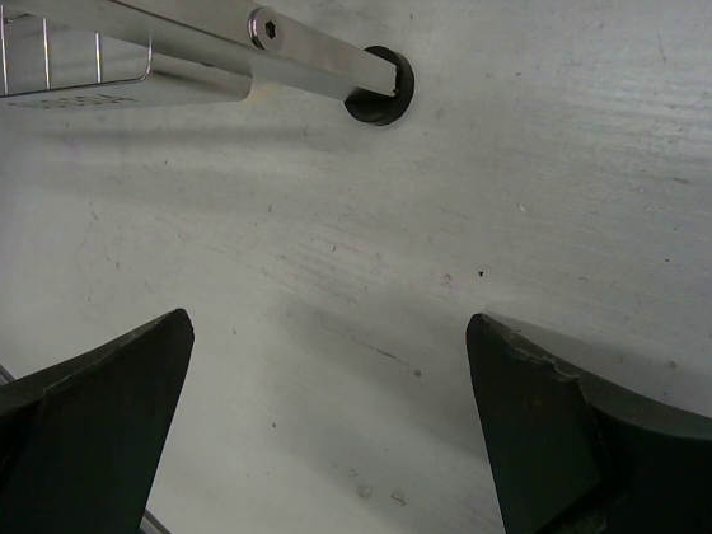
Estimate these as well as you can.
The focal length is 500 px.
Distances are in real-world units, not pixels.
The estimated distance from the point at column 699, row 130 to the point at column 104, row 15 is 0.13 m.
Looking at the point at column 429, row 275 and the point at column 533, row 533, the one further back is the point at column 429, row 275.
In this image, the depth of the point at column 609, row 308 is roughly 0.13 m.
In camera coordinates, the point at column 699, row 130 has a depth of 0.12 m.
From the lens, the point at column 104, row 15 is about 0.09 m away.
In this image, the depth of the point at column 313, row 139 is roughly 0.18 m.
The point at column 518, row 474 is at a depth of 0.11 m.
